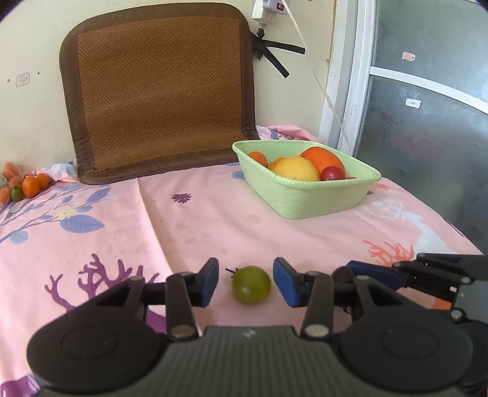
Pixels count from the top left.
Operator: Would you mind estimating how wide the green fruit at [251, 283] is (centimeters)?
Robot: 2.7
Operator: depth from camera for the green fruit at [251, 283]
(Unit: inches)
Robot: 5.7
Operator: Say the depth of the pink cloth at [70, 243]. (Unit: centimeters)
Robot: 17.6
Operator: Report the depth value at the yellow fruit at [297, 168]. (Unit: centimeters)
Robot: 23.3
